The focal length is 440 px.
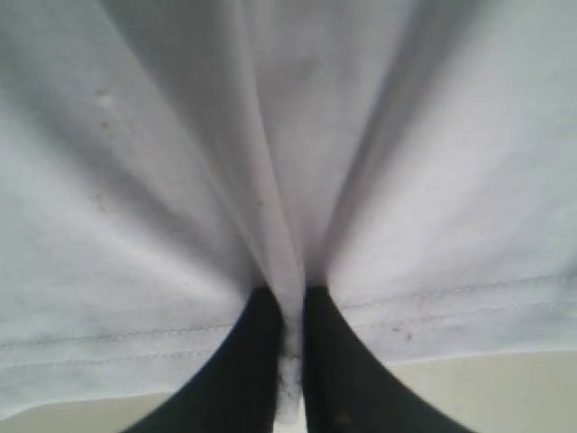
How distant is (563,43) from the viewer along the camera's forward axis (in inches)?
3.81

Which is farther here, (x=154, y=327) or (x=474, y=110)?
(x=154, y=327)

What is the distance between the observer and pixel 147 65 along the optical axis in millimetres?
99

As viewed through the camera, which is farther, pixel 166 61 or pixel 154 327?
pixel 154 327

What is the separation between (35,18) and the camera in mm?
90

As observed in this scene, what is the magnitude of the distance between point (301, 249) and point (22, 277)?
7.6cm

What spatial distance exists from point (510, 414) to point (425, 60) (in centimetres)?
10.2

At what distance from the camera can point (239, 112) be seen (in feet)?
0.335

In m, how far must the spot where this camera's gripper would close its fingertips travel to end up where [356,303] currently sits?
0.019

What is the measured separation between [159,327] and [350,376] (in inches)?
2.88

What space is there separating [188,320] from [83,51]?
0.076 m

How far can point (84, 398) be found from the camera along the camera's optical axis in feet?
0.444

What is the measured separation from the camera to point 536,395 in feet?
0.416

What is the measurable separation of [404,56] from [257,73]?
3.3 centimetres

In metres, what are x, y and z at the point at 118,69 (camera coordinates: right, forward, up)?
(-0.037, 0.100, 0.029)

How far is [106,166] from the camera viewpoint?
110 mm

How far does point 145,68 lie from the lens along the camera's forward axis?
0.326 feet

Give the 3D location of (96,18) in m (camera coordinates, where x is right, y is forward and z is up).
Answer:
(-0.039, 0.093, 0.037)

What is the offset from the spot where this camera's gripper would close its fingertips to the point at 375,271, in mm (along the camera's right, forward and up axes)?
(22, 1, 14)

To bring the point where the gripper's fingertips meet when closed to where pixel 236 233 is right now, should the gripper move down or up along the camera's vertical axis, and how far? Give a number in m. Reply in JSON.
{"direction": "up", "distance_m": 0.025}

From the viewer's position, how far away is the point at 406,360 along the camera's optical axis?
0.126 meters

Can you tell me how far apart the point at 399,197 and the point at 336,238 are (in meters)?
0.019

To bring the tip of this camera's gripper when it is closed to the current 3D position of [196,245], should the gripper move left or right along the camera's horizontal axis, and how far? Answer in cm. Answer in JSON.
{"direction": "left", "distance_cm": 2.6}

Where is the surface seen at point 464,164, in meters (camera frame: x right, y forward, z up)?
(0.044, 0.111, 0.008)
